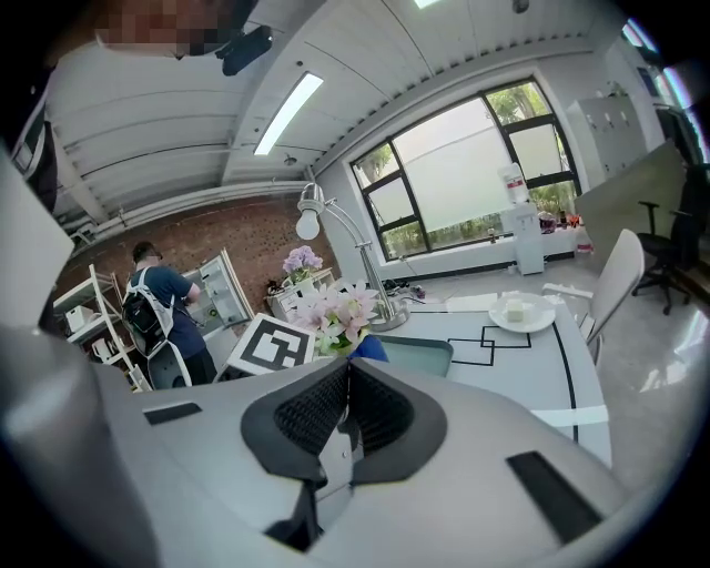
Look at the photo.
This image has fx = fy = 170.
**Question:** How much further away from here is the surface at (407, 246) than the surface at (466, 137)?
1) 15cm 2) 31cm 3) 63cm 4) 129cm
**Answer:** 4) 129cm

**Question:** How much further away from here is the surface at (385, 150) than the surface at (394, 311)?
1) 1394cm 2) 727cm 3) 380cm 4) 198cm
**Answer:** 4) 198cm

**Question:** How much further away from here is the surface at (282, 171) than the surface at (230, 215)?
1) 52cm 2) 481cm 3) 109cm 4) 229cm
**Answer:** 1) 52cm

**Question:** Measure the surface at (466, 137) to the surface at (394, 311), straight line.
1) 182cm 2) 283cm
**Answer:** 2) 283cm

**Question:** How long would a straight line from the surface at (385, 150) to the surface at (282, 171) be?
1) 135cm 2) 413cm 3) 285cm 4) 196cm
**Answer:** 4) 196cm

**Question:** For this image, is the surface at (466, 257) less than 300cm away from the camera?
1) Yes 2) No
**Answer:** 1) Yes

